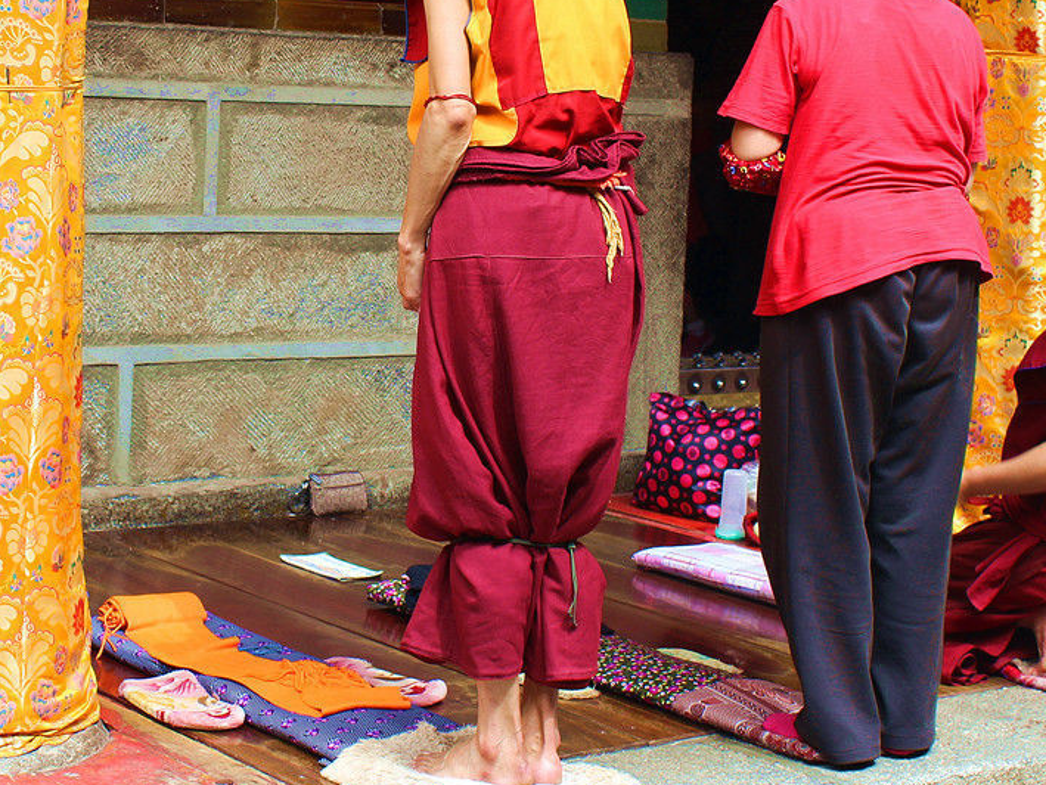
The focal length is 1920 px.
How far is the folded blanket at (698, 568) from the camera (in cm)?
512.9
